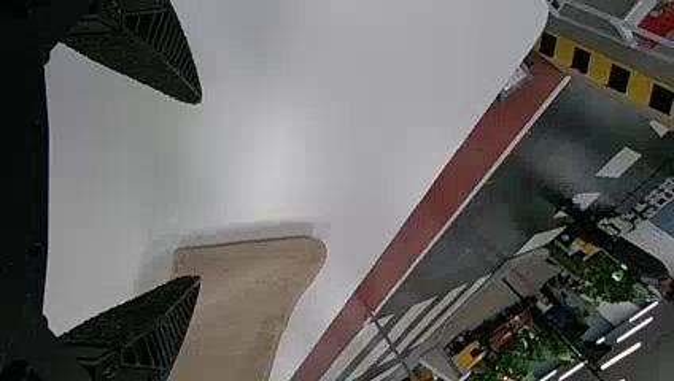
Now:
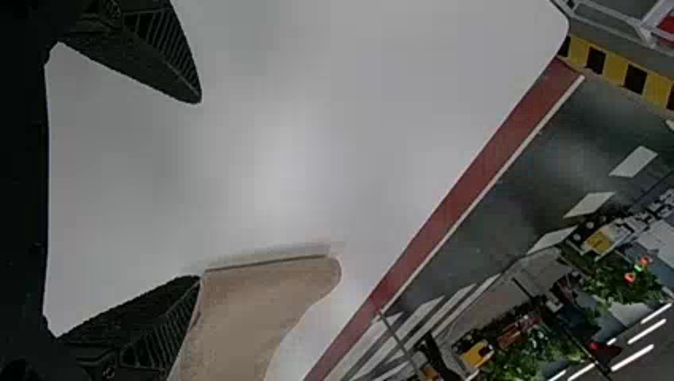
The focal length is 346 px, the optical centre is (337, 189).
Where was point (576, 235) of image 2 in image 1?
[564, 236]
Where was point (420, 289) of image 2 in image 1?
[410, 290]
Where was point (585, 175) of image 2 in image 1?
[574, 176]
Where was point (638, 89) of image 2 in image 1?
[621, 88]
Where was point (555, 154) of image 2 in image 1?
[543, 155]
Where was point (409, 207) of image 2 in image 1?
[392, 196]
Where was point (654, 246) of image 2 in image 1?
[640, 246]
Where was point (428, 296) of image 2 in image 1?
[418, 297]
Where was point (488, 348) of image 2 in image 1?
[480, 349]
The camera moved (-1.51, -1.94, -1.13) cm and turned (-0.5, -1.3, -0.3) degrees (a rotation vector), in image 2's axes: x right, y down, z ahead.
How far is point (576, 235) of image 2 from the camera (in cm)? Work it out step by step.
Match in image 1: (564, 236)
Lens distortion: small
Without the rotation = (564, 236) rotated by (0.5, 1.3, 0.3) degrees = (575, 235)
Parallax in x = 575 - 576 = -1 px, too small to triangulate
Depth: about 709.0 cm
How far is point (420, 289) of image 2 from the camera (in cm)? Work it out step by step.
Match in image 1: (410, 290)
Lens distortion: small
Without the rotation = (410, 290) rotated by (0.5, 1.3, 0.3) degrees = (418, 288)
Parallax in x = 418 - 420 = -2 px, too small to triangulate
Depth: about 387.8 cm
